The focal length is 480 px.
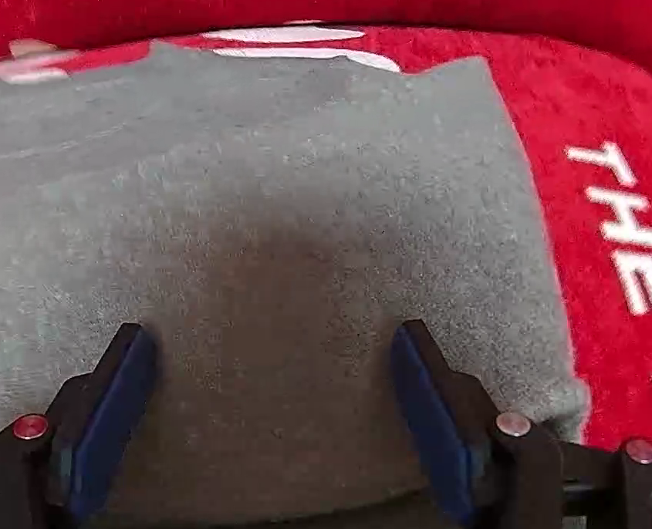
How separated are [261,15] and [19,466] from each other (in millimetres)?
272

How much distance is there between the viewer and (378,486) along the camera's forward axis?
0.343 ft

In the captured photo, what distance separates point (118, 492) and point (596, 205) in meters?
0.197

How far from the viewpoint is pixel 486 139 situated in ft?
0.540

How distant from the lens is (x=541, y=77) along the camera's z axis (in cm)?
24.4

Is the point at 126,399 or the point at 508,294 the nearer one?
the point at 126,399

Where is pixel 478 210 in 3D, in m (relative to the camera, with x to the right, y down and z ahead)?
(0.049, -0.016, 0.146)

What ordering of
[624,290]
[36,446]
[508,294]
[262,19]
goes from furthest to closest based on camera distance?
[262,19] > [624,290] > [508,294] > [36,446]

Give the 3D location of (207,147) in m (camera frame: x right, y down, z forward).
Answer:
(-0.046, -0.045, 0.175)

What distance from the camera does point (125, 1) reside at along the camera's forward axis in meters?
0.232

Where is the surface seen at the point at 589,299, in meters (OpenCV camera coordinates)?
(0.092, 0.014, 0.148)

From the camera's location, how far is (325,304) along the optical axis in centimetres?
13.2

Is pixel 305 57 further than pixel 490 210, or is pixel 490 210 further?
pixel 305 57

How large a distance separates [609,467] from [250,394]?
0.086 metres

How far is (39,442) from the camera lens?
69 mm

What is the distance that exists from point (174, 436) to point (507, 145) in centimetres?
14.5

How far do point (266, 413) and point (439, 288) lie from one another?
5.8 cm

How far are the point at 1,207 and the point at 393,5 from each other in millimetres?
244

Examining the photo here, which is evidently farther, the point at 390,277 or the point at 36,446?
the point at 390,277

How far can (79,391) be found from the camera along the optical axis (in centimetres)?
8.6

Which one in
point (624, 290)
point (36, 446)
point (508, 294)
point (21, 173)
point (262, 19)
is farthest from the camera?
point (262, 19)

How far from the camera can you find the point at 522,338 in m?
0.120

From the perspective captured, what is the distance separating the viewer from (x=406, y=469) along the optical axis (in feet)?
0.350
